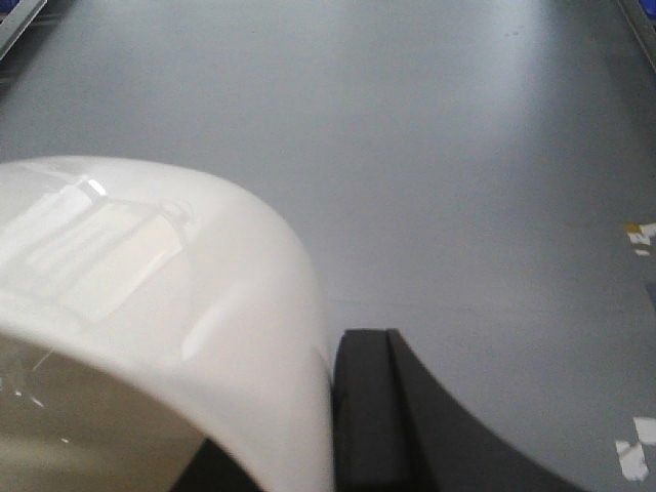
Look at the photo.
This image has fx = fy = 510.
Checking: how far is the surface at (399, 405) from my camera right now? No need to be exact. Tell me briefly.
The range from the camera to the surface at (399, 405) is 9cm.
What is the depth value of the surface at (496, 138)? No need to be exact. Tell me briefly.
The range from the camera to the surface at (496, 138) is 157cm.
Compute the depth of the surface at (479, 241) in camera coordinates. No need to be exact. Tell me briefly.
In this image, the depth of the surface at (479, 241) is roughly 133cm.
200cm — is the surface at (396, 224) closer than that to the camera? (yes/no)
yes
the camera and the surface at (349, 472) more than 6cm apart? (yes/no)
yes
